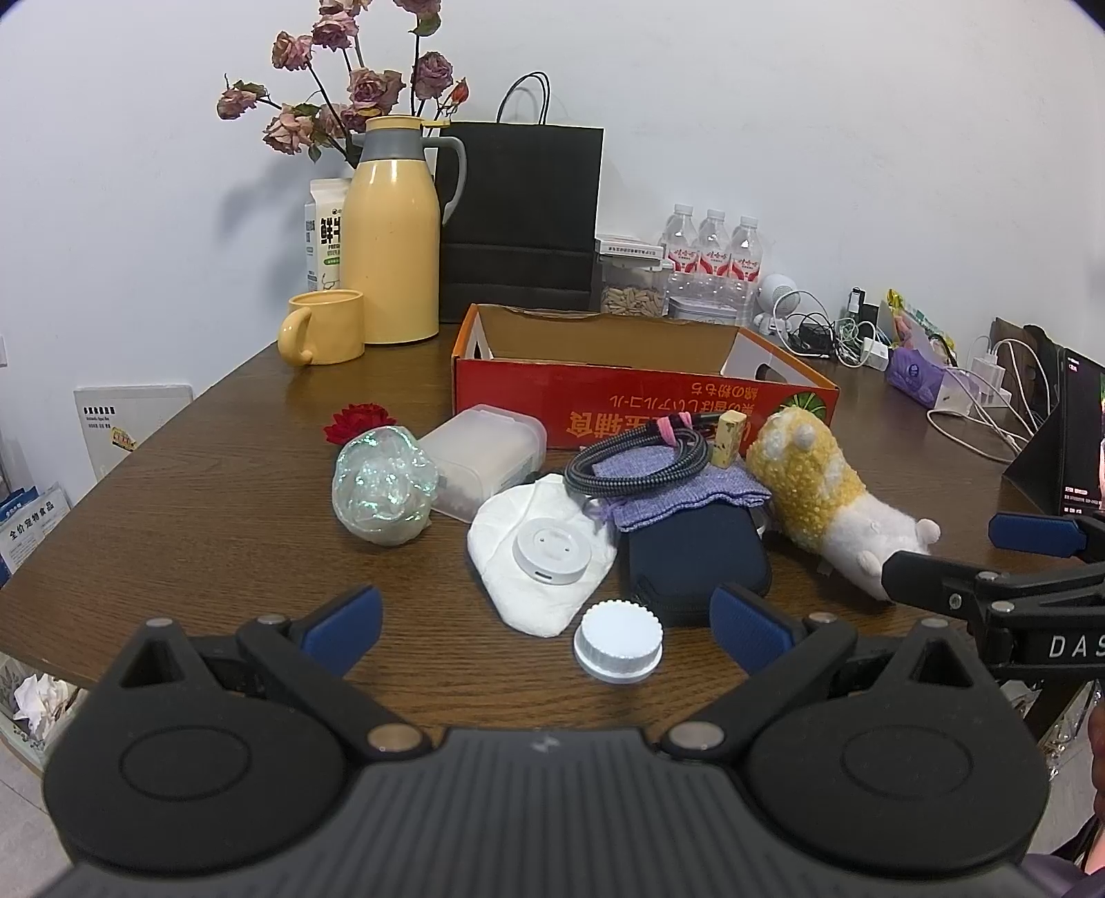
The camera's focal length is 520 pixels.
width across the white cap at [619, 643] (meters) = 0.040
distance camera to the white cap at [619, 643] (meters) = 0.214
